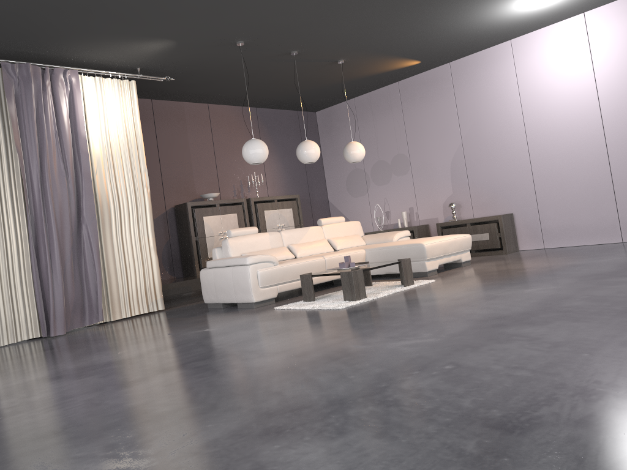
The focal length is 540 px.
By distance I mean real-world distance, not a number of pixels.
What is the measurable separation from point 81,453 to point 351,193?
8.31m

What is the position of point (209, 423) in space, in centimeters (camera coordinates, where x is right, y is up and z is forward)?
(-40, -83, 210)

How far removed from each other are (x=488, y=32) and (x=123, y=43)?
4.65 metres

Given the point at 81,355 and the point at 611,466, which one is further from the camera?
the point at 81,355

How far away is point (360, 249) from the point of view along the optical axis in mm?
6701

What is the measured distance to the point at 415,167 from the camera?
901 cm

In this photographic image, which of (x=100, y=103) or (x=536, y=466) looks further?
(x=100, y=103)

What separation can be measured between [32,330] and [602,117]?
23.4 feet

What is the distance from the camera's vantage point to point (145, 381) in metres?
2.95

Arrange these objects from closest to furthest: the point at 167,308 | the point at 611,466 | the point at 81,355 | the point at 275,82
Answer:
the point at 611,466 < the point at 81,355 < the point at 167,308 < the point at 275,82

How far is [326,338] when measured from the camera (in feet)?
11.3

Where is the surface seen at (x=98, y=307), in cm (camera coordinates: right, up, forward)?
(-231, -107, 584)

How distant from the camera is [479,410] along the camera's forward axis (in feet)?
6.00

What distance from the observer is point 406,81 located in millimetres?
9028

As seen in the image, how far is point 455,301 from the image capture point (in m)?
4.16

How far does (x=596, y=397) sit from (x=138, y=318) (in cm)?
523

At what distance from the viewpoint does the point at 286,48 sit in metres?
6.77

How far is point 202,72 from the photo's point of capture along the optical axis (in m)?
7.23

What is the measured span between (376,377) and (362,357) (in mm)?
404

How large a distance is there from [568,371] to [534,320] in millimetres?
1011

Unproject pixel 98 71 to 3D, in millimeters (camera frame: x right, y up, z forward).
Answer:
(-2503, 1586, 6308)

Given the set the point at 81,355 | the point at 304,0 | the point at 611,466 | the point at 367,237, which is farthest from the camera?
the point at 367,237

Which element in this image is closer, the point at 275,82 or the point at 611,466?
the point at 611,466
